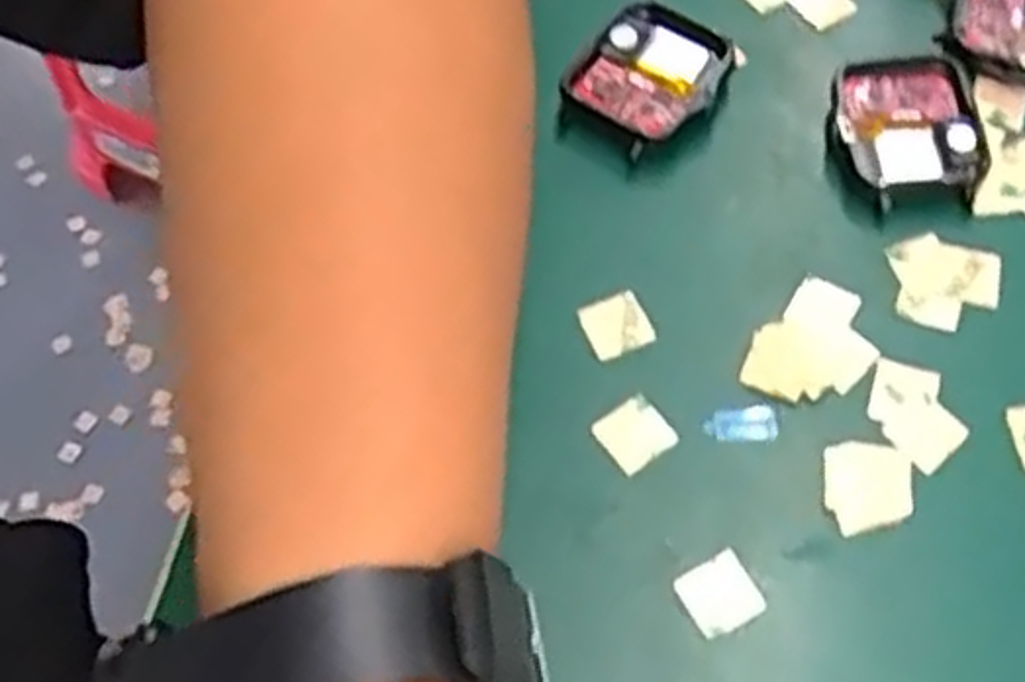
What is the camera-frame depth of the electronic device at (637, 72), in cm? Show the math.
Edge pixels: (702, 25), (630, 161)
Physical span parallel to the image plane ~ 4.3 cm
Span in pixels = sqrt((702 - 630)**2 + (161 - 25)**2) = 154 px
Focal length ~ 1290 px
Distance from the camera = focal length * physical span / span in pixels = 1290 * 4.3 / 154 = 36.0 cm
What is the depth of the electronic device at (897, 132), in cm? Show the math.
Edge pixels: (826, 134), (984, 134)
Physical span parallel to the image plane ~ 4.3 cm
Span in pixels = 984 - 826 = 158 px
Distance from the camera = focal length * physical span / span in pixels = 1290 * 4.3 / 158 = 35.1 cm
